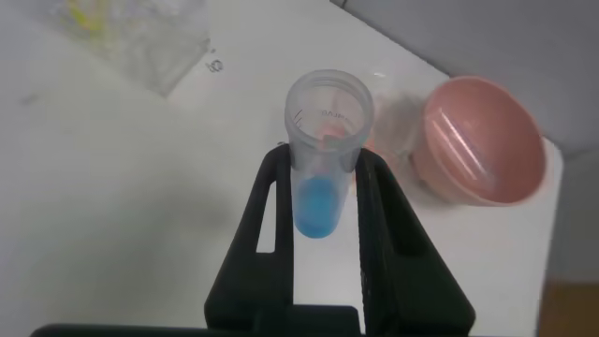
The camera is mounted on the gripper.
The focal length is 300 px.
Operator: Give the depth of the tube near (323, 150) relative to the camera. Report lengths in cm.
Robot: around 10.6 centimetres
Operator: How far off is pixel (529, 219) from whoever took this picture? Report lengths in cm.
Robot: around 38.6 centimetres
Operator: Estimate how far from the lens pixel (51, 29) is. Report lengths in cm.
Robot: around 32.8 centimetres
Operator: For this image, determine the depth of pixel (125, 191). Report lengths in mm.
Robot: around 291 millimetres
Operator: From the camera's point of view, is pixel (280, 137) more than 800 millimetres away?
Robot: no
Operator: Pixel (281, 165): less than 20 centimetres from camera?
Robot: yes
